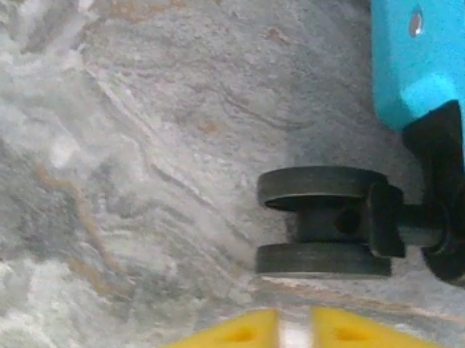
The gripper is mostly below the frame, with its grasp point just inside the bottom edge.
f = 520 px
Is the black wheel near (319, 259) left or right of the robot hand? right
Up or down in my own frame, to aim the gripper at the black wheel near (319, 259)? down
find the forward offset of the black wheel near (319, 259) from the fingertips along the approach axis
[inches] 3.5
